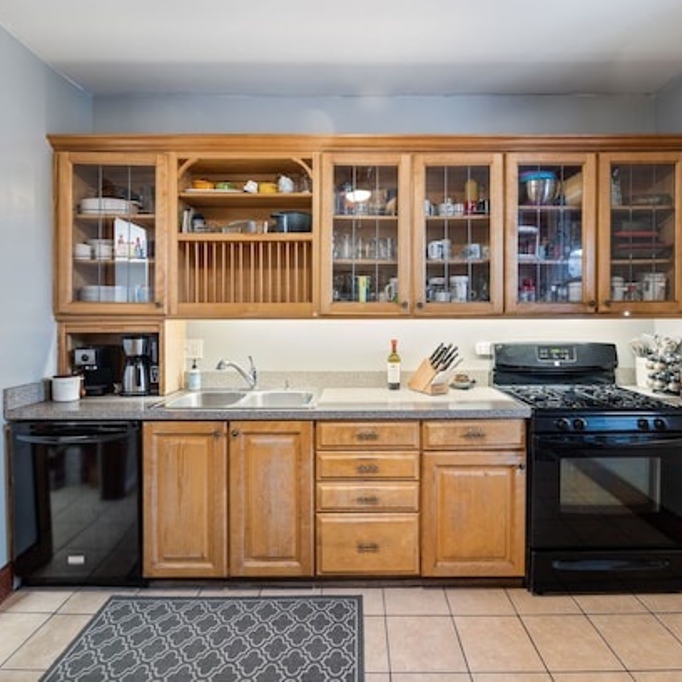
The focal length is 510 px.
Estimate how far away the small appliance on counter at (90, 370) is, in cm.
281.1
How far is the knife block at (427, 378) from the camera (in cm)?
288.3
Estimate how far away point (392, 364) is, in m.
2.998
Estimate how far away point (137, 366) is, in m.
2.795
